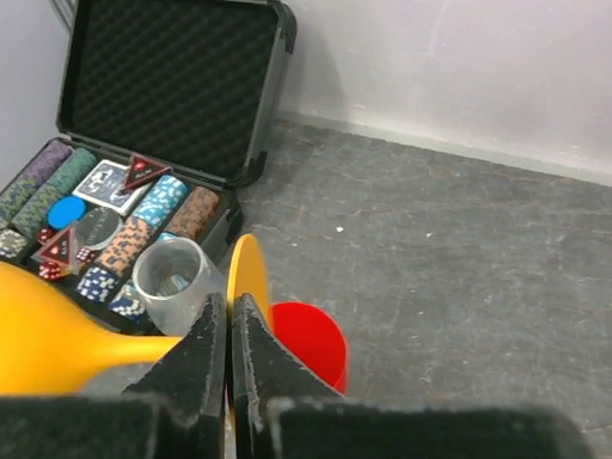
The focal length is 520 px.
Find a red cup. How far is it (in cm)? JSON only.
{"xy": [307, 332], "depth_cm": 38.4}
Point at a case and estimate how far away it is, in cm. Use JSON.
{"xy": [177, 59], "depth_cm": 64.8}
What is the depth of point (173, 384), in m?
0.084
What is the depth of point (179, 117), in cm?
65.2
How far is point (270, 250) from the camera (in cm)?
60.9
